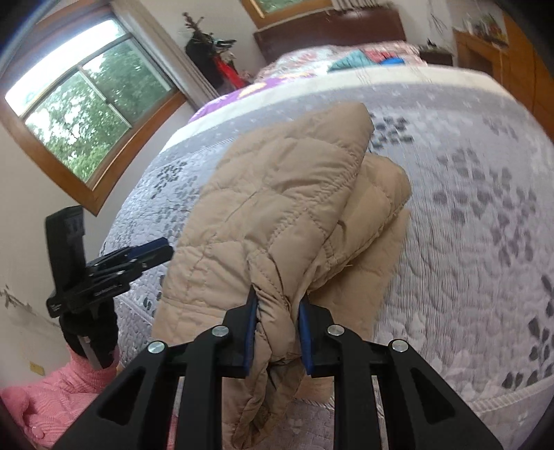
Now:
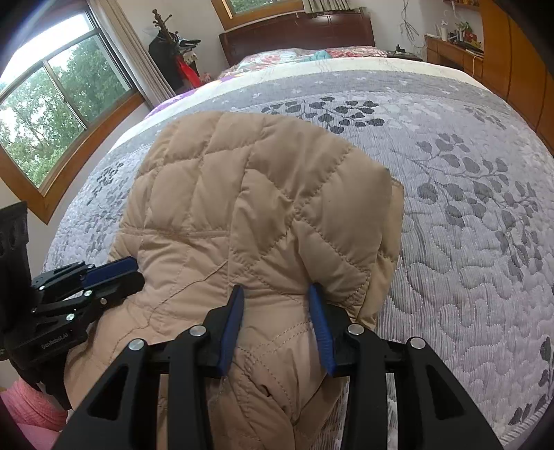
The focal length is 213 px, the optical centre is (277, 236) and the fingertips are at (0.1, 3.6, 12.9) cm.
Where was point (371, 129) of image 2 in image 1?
[403, 146]
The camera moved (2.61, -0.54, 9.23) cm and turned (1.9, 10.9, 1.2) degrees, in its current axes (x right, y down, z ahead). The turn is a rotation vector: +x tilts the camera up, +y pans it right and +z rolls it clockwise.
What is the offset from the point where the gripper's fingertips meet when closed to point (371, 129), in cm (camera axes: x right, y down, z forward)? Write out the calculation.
In image 1: (403, 146)
Lens distortion: too large to triangulate
Depth ≈ 22.4 cm
Right of the camera ≈ 11.9 cm
Down from the camera ≈ -13.4 cm
From the fingertips = (right, down, depth) − fingertips = (11.9, -13.4, 22.4) − (0.1, 3.6, 12.9) = (11.8, -17.0, 9.5) cm
Would closing now pinch that exact spot? no
